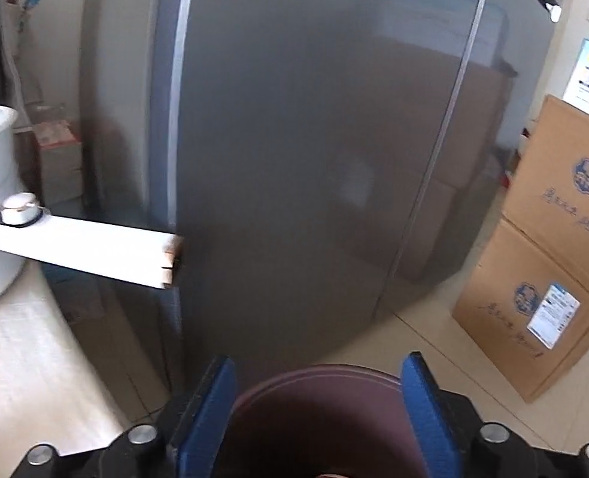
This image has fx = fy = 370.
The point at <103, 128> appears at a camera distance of 0.488m.
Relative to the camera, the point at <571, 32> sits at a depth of 1.569m.
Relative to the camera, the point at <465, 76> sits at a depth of 0.487m.
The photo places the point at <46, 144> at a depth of 0.581m.
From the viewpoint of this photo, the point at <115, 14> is 0.365m away.
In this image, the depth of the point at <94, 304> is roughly 0.691m.
